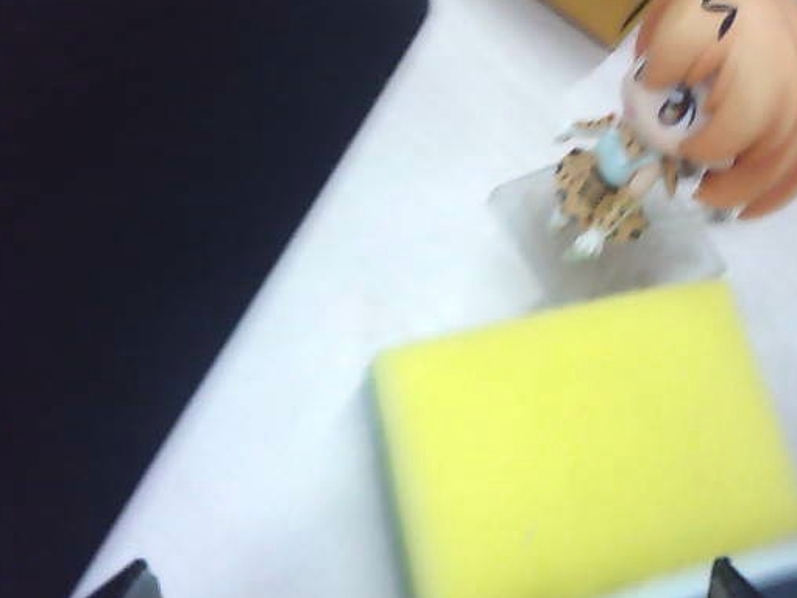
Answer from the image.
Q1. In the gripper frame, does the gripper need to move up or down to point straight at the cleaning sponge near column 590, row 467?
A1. down

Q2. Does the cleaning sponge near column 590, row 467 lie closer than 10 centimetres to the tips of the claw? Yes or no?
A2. Yes

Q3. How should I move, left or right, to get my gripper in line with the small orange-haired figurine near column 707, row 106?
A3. right

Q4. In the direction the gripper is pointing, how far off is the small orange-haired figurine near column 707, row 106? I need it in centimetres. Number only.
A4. 10.2

